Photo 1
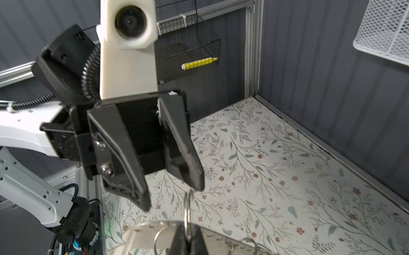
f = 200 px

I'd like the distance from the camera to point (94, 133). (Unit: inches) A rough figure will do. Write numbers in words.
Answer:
five inches
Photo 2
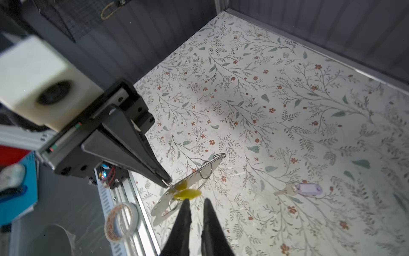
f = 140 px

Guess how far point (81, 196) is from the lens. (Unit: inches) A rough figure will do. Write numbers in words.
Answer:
twenty inches
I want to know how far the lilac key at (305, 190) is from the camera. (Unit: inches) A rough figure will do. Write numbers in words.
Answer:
thirteen inches
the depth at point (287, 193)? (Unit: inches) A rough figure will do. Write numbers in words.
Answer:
thirteen inches
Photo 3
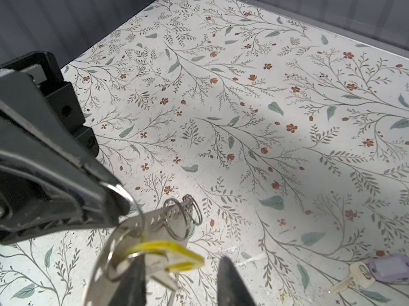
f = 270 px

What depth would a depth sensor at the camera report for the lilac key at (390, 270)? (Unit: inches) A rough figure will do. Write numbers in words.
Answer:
fourteen inches
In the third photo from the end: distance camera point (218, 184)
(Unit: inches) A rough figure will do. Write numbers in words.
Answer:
twenty-four inches
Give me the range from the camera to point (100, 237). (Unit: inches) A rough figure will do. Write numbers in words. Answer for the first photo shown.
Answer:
twenty-one inches
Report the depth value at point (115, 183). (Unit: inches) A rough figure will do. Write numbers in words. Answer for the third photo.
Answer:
four inches
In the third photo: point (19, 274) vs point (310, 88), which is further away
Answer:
point (310, 88)
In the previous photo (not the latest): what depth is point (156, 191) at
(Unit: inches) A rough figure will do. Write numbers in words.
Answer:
seventeen inches
